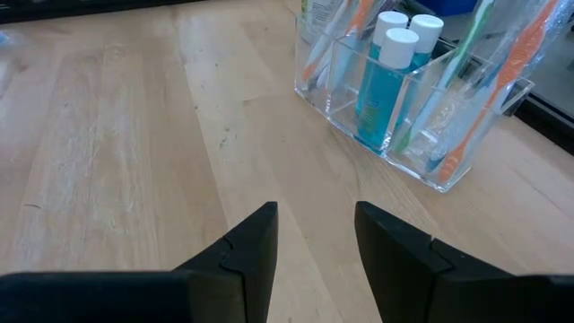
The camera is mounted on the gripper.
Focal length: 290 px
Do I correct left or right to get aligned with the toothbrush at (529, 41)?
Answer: right
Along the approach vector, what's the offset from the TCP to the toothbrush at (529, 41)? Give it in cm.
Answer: 9.0 centimetres
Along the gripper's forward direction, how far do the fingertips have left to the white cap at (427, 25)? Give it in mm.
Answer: 135 millimetres
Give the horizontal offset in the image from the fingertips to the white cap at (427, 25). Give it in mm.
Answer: 89 millimetres to the right
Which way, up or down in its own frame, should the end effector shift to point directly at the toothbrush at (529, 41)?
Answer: up
